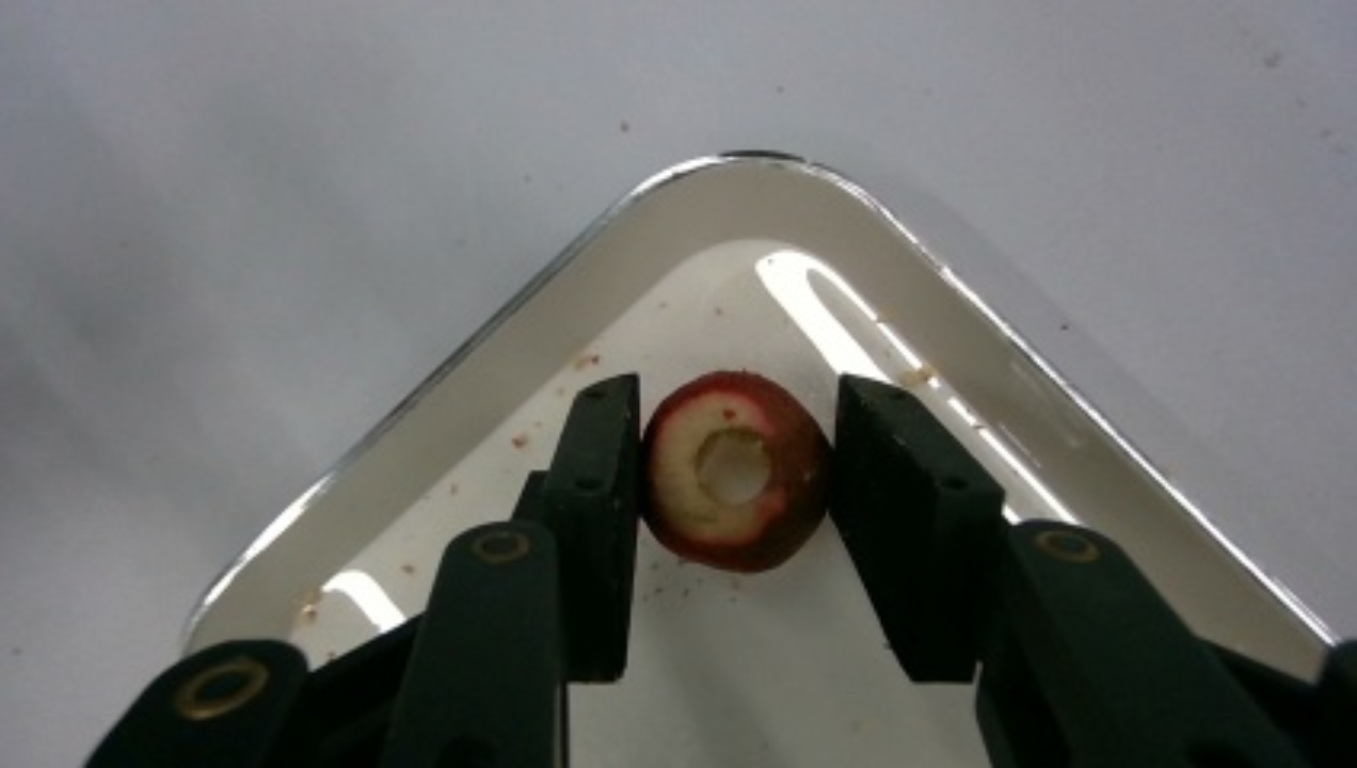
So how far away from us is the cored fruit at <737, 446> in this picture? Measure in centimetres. 8.2 centimetres
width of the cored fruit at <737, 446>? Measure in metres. 0.022 metres
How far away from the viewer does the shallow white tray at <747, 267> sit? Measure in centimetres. 12.5 centimetres
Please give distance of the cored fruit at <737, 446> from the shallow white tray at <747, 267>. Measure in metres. 0.051 metres
